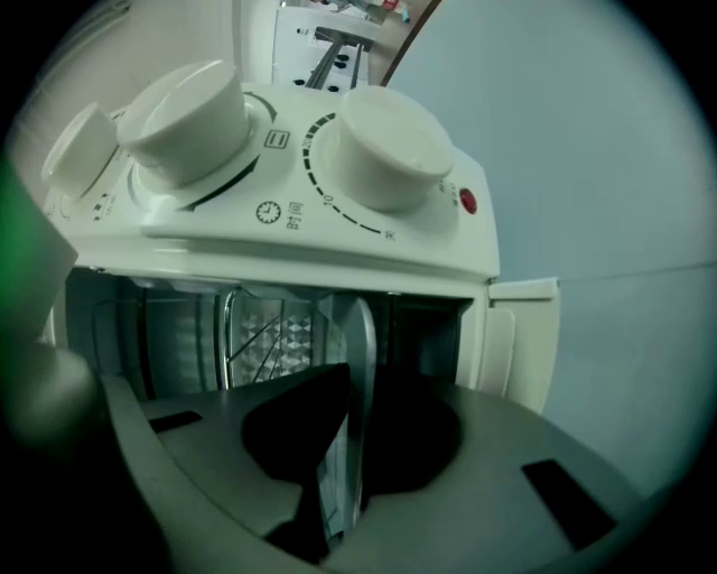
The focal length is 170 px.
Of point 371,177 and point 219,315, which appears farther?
point 219,315

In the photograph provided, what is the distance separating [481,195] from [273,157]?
0.090 meters

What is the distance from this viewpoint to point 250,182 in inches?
1.73

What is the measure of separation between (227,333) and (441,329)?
0.277m

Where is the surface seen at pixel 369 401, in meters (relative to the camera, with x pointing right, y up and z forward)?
(0.005, -0.065, 0.082)

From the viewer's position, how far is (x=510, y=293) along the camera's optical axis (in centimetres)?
6.0

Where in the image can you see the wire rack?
[262,338]

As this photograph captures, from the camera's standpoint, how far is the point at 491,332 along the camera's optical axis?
6.6 cm

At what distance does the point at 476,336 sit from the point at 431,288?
37 mm

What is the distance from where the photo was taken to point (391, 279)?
60 mm

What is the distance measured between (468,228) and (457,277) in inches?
0.85

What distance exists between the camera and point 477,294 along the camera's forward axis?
0.070 meters

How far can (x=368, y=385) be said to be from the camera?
0.083 meters

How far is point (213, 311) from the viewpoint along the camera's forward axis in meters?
0.184

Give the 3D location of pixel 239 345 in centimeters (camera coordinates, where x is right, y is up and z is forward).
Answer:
(-19.2, -9.7, 22.7)

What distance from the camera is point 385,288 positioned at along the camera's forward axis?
61mm

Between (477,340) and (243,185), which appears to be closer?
(243,185)

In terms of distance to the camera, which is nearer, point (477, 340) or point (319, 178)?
point (319, 178)
